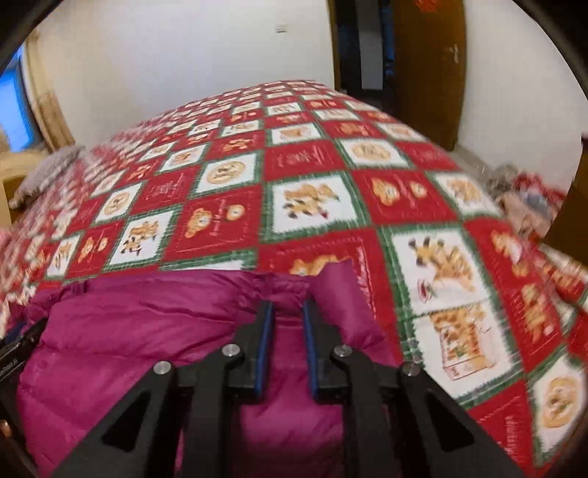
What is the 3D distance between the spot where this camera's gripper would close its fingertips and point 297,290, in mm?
14

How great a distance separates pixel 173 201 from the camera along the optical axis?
0.828 feet

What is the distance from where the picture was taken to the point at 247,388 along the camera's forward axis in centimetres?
6.1

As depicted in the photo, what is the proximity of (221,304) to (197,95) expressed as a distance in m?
2.103

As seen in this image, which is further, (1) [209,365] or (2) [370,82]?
(2) [370,82]

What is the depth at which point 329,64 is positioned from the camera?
4.951 feet

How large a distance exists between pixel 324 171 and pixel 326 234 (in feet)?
0.324

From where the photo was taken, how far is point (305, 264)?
0.533 feet

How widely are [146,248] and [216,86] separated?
197.9cm

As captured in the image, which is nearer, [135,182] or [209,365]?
[209,365]

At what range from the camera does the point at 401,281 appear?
14.1 centimetres

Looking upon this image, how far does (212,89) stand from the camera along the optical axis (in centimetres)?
151.3

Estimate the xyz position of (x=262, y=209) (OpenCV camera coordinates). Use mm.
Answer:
(-23, -39, 211)

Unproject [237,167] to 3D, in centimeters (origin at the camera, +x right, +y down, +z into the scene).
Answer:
(-6.6, -11.1, 28.0)

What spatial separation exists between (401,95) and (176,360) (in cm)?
281.0

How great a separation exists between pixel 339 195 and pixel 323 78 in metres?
2.098

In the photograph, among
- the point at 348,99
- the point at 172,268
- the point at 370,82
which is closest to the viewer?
the point at 172,268

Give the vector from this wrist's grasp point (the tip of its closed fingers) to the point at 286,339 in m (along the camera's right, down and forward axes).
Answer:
(-0.002, 0.008, -0.020)

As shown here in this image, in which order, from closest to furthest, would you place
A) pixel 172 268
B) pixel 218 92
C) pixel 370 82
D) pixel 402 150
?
pixel 172 268 < pixel 402 150 < pixel 218 92 < pixel 370 82

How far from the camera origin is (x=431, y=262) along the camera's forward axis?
0.146 m

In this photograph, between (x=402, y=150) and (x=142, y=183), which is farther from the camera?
(x=142, y=183)

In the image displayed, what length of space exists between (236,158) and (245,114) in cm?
27.1

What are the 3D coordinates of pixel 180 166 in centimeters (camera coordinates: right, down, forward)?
(-17.4, -13.7, 31.8)

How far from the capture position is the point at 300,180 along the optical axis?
0.771ft

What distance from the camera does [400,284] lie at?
0.457ft

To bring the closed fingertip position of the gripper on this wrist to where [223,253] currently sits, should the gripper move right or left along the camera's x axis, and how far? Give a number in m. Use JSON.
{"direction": "left", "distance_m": 0.055}

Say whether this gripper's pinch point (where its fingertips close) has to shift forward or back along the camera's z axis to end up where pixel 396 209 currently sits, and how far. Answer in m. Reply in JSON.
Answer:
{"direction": "forward", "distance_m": 0.059}
